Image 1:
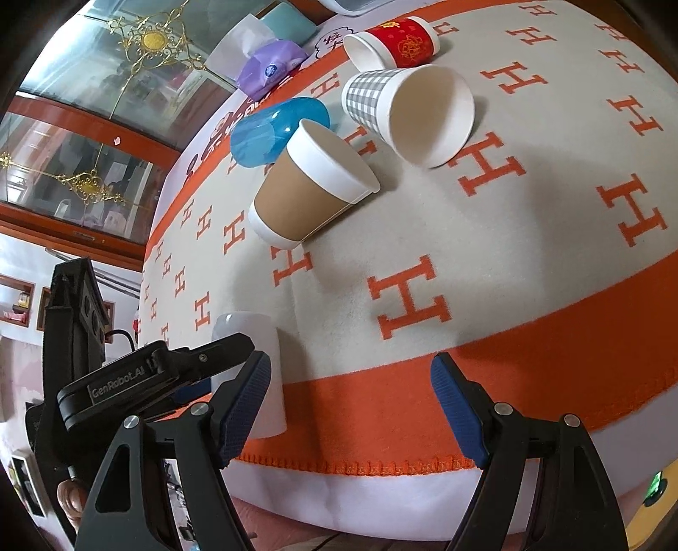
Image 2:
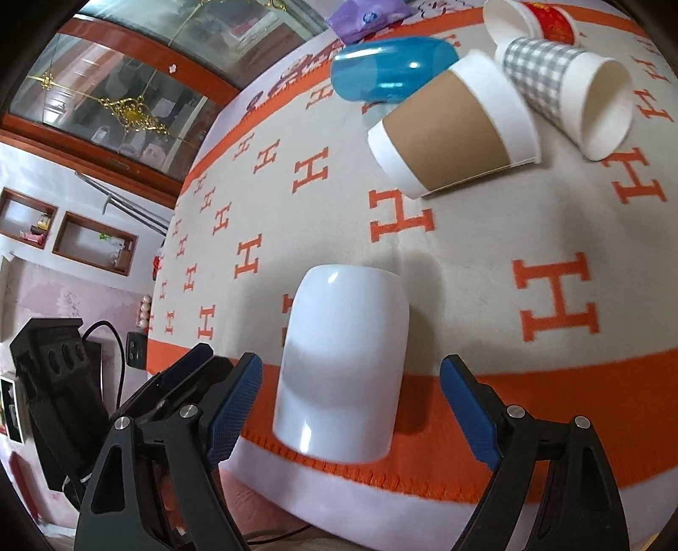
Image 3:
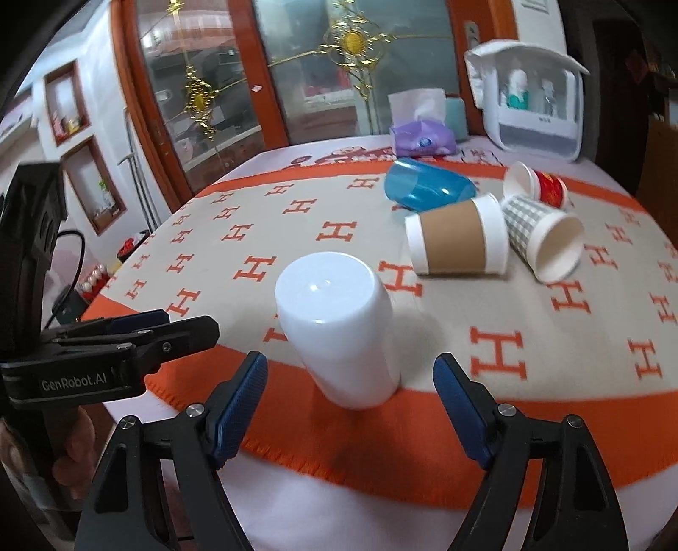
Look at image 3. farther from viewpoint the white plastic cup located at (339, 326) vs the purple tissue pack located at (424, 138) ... The purple tissue pack
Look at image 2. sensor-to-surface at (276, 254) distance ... 241 millimeters
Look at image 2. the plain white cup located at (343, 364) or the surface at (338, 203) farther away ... The surface at (338, 203)
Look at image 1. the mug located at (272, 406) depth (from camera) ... 165 millimeters
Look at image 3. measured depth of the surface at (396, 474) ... 131 millimeters
